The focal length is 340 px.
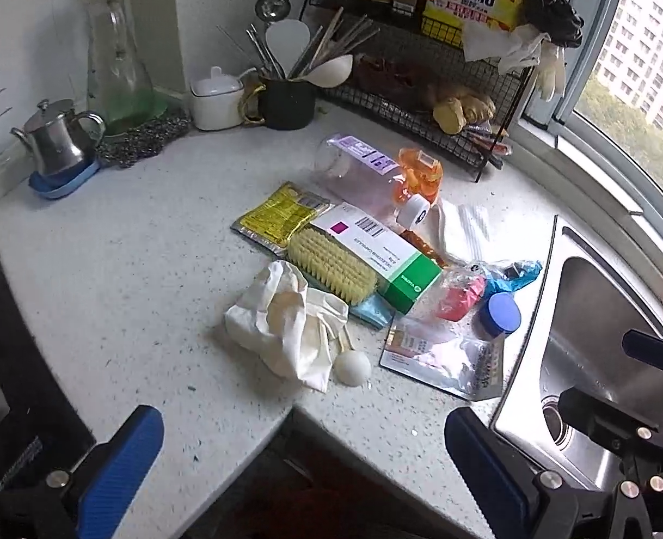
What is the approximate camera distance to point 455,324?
1.014ft

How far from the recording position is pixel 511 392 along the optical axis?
0.27m

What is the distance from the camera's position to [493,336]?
0.998 ft

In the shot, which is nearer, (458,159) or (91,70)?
(91,70)

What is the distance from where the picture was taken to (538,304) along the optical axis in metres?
0.34

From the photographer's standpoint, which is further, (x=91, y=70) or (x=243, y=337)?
(x=91, y=70)

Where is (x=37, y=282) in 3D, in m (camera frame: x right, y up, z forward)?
(-0.322, -0.002, 0.260)

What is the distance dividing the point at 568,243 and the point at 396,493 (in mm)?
463

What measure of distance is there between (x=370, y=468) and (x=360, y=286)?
151 mm

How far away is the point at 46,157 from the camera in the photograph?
30.7 centimetres

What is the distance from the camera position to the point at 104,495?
5.4cm

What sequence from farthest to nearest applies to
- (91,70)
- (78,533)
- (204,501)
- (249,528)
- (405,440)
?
(249,528) > (91,70) > (405,440) > (204,501) > (78,533)

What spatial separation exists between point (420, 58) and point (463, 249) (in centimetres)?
38.8

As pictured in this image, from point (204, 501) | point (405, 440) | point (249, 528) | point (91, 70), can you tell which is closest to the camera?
point (204, 501)

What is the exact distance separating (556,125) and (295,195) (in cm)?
53.7

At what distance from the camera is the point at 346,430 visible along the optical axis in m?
0.23

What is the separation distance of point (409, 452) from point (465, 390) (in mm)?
78

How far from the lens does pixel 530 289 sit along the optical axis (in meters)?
0.36

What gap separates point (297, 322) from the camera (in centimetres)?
23.7

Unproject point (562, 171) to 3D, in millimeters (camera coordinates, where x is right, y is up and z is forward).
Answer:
(422, 191, 483)

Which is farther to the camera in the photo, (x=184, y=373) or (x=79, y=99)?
(x=79, y=99)

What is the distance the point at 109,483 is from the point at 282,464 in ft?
2.87

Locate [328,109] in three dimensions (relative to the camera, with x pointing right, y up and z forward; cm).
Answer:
(0.0, 27.8, 53.1)
